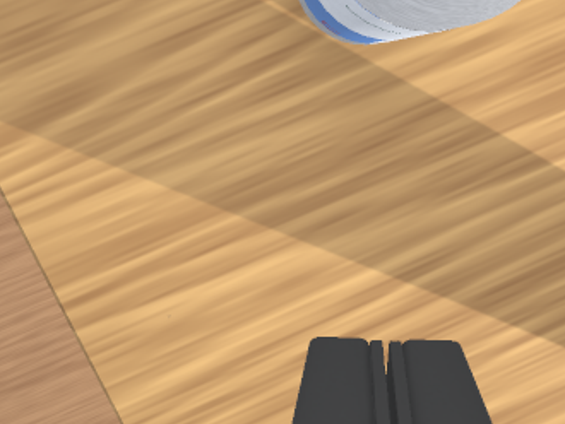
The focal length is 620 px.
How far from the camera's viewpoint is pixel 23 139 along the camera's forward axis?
23.4 cm

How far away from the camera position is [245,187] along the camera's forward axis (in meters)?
0.24

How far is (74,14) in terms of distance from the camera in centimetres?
22.4

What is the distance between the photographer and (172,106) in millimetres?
234

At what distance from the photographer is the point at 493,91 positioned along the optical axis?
0.786 feet

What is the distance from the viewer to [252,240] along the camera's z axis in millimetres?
248

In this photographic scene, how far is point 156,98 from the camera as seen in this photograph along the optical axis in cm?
23.3

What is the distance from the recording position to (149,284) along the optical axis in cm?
24.9

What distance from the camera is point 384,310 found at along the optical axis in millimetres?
258
